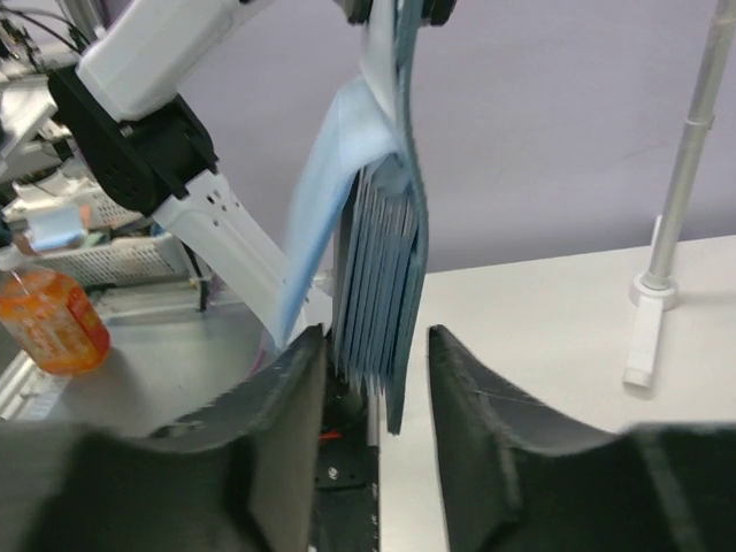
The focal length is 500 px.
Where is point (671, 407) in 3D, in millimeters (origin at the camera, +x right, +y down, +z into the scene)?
(338, 147, 541)

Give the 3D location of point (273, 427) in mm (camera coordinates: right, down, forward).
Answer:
(-15, 23, 77)

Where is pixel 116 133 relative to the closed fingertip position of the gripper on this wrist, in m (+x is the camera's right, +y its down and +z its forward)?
(-0.205, -0.132, 0.256)

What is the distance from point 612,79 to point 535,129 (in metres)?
0.116

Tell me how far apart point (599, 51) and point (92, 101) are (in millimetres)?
600

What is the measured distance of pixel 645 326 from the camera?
2.025ft

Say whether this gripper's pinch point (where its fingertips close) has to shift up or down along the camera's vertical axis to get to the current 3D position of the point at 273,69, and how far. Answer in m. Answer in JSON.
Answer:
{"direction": "up", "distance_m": 0.296}

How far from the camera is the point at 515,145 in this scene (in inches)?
28.57

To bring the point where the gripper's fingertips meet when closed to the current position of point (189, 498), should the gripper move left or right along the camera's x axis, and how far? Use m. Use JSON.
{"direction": "left", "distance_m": 0.021}

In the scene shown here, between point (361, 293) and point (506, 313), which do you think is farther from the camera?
point (506, 313)

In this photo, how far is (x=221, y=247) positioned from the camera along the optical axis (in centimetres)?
46.2

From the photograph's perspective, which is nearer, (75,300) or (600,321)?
(600,321)

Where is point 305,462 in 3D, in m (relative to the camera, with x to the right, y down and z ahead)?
(-0.014, 0.041, 0.108)

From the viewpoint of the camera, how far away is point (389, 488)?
526 mm

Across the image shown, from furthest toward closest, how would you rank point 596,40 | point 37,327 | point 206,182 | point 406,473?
point 37,327 > point 596,40 > point 406,473 > point 206,182

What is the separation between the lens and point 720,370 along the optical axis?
1.861ft

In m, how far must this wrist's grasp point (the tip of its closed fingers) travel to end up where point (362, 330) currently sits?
0.005

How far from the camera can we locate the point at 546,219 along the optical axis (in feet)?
2.619

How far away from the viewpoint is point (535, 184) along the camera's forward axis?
76.2cm

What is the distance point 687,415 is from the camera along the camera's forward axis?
0.529 meters

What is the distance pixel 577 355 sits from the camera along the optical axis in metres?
0.623

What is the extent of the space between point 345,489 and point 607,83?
2.032ft

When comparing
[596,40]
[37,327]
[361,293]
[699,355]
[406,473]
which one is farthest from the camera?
[37,327]

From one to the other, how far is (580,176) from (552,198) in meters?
0.051

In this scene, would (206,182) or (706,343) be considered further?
(706,343)

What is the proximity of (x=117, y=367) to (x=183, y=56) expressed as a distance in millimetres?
548

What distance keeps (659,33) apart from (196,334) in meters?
0.779
